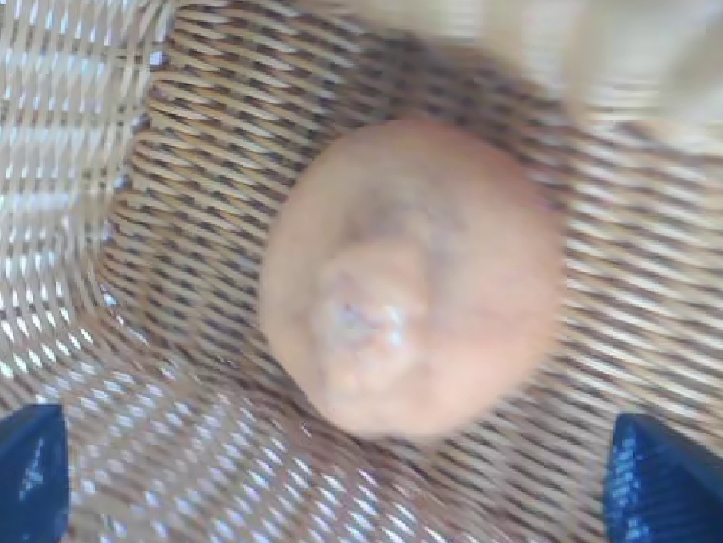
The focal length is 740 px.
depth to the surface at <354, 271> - 16.3 cm
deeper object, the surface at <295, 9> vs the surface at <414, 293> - the surface at <295, 9>
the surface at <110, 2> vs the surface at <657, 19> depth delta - 6.6 cm
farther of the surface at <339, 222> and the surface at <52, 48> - the surface at <52, 48>
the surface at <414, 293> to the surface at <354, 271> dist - 1.4 cm
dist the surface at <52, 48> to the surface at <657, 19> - 16.0 cm
